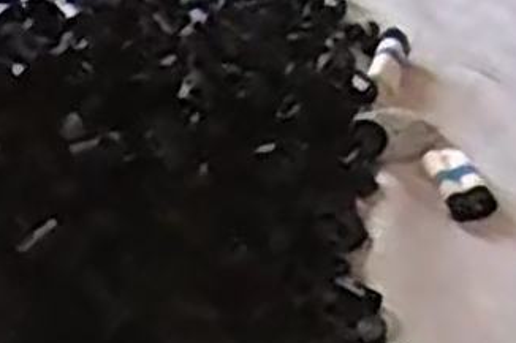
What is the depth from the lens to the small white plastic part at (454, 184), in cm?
50.5
